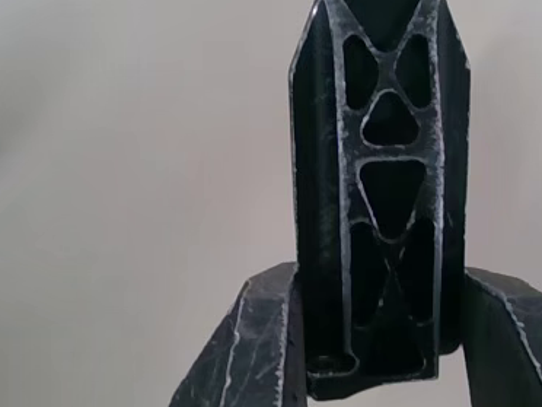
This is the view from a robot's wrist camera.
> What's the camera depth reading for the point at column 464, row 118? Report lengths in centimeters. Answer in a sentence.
That's 8 cm.
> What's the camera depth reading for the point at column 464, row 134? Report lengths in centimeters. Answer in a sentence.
The point at column 464, row 134 sits about 8 cm away.
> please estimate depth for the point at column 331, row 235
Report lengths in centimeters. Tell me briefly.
About 8 cm.
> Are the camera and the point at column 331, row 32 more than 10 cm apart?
No
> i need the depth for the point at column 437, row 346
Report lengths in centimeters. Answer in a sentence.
It's roughly 9 cm from the lens.
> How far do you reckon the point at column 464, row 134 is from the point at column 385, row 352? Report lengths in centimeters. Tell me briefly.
Approximately 4 cm.
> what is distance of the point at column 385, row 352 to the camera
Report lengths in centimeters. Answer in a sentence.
The camera is 9 cm from the point at column 385, row 352.
